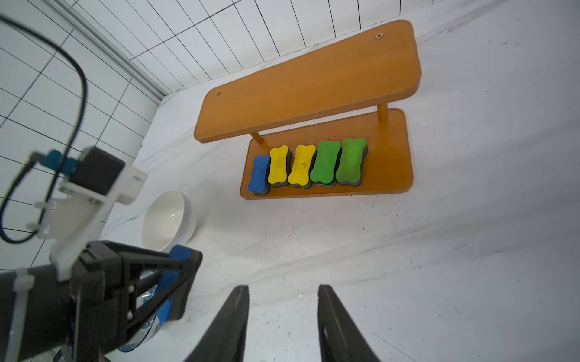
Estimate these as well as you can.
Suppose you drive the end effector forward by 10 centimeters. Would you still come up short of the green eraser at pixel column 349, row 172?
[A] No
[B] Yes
B
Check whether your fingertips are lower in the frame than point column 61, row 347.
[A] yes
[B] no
B
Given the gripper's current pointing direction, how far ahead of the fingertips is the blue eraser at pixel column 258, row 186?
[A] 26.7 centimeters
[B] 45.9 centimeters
A
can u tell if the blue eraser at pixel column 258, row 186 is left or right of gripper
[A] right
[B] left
B
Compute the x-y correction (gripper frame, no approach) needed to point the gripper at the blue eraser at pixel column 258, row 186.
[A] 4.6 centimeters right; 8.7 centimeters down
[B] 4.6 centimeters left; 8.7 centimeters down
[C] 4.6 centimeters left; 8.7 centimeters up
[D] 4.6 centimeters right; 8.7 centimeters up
B
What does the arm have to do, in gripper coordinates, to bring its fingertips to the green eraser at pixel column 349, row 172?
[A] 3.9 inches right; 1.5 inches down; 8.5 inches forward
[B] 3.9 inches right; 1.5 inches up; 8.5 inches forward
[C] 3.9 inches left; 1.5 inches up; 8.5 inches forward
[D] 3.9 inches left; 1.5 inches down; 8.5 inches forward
A
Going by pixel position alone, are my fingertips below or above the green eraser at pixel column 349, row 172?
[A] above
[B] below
B
